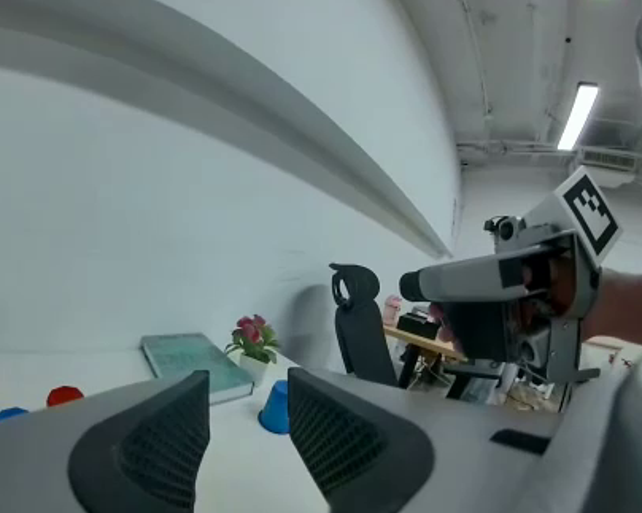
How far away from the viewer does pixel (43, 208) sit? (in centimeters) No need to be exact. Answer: 25 cm.
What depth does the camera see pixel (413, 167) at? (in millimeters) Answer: The depth is 1477 mm.
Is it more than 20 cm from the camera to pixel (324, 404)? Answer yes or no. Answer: no
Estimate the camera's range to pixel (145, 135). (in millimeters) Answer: 395 mm or so.
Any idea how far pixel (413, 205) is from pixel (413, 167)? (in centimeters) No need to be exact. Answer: They're about 24 cm apart.
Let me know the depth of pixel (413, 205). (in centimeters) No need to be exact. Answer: Its depth is about 156 cm.
